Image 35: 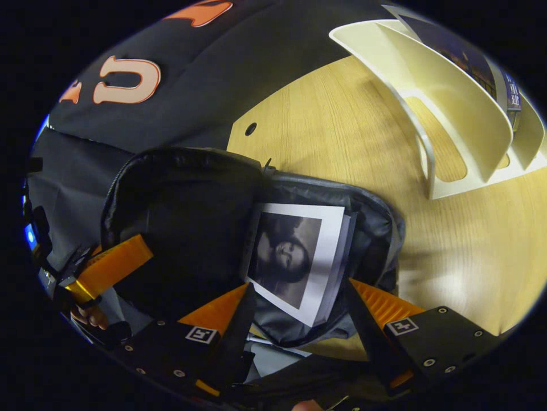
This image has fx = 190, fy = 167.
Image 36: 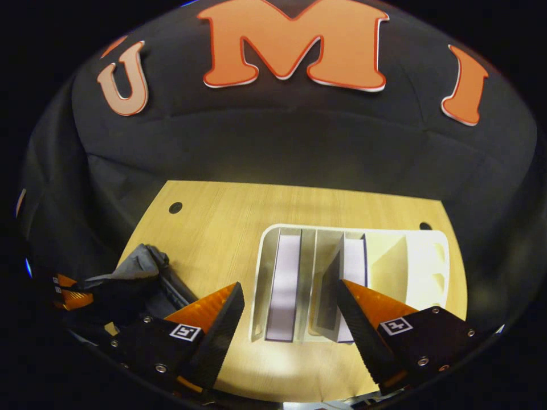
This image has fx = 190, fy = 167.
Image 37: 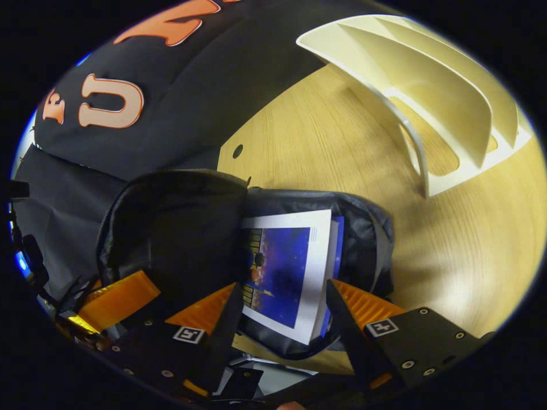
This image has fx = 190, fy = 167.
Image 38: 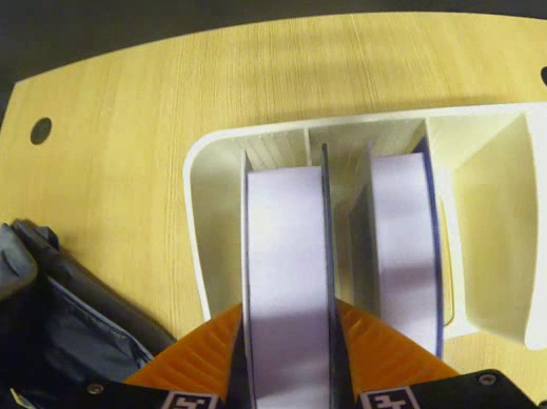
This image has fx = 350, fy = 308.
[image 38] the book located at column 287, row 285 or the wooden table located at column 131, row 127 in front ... book
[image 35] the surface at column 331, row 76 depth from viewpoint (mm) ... 359
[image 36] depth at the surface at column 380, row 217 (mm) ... 497
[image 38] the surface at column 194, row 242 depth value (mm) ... 237
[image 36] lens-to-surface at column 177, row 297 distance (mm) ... 319
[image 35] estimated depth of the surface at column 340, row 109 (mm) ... 319
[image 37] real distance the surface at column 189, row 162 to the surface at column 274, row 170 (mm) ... 557
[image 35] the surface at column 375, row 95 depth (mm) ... 261
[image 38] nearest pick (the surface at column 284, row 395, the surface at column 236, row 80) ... surface at column 284, row 395
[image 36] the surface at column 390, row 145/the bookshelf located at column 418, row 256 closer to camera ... bookshelf located at column 418, row 256
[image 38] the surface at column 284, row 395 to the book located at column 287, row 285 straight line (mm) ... 53
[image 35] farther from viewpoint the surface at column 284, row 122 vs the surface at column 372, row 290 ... surface at column 284, row 122
